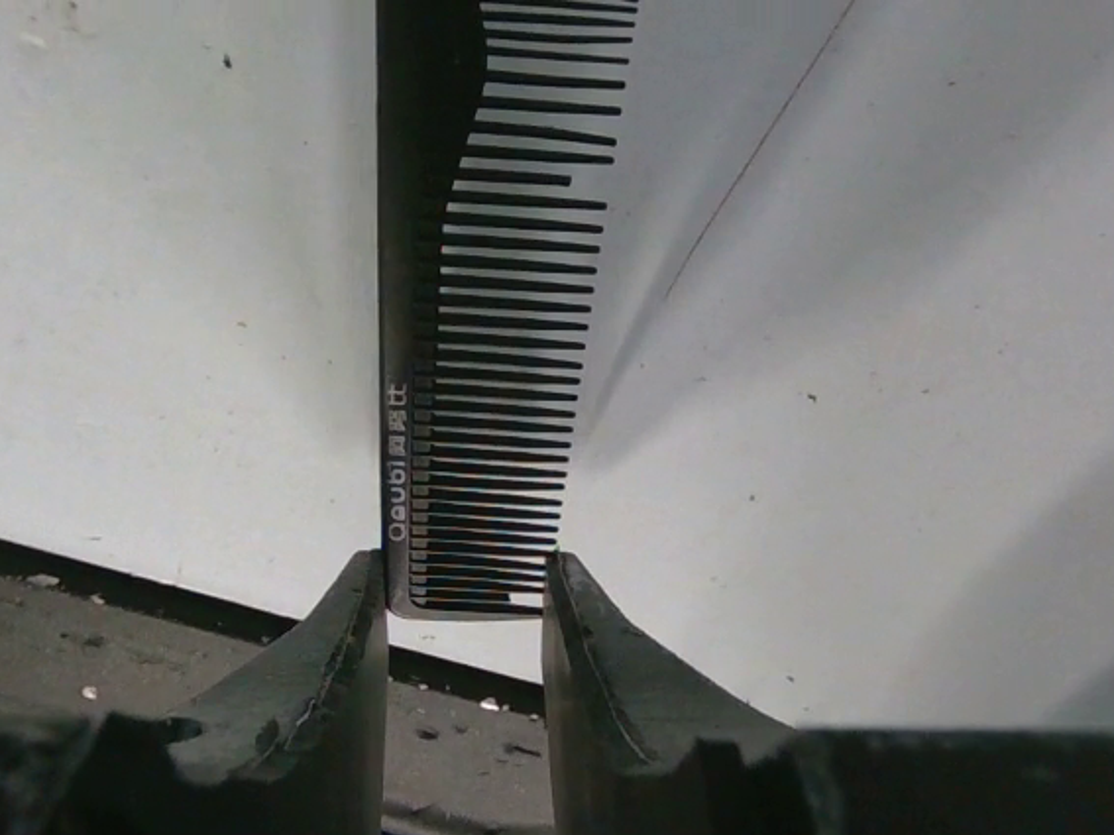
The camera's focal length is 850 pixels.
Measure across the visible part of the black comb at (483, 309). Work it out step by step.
True span ≈ 3.3 cm
Endpoints: (382, 309), (590, 309)
Span in the image = 590 - 382 = 208 px
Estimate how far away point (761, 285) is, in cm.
13.6
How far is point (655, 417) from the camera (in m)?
0.150
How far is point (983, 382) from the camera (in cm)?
14.6
